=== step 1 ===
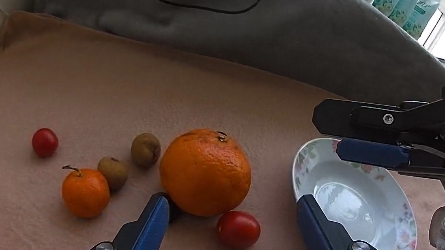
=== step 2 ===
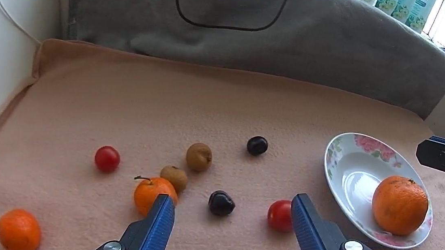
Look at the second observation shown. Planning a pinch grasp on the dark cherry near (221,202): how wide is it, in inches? 1.0
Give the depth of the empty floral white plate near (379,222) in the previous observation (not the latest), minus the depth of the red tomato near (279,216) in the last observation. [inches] 1.5
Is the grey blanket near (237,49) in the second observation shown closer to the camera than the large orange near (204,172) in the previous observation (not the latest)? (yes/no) no
